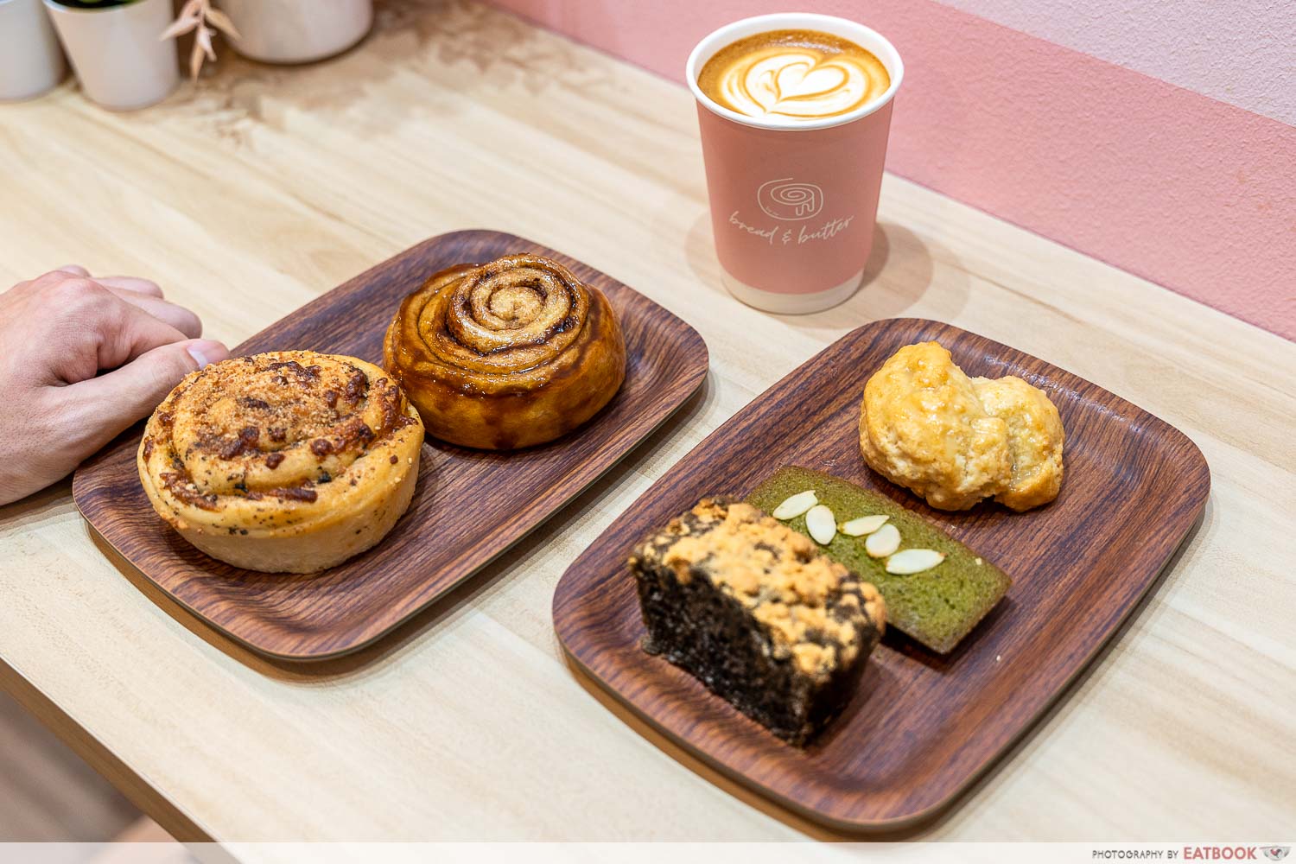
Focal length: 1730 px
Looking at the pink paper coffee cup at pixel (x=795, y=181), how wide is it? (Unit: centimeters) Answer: 6.8 centimeters
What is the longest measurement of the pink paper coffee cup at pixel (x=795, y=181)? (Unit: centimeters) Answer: 11.6 centimeters
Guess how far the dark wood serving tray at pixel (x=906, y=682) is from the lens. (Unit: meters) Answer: 0.577 meters
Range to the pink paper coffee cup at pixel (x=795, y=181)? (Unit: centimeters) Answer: 65.7 centimeters
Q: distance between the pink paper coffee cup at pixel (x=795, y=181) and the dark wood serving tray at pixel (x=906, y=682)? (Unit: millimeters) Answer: 198 millimeters
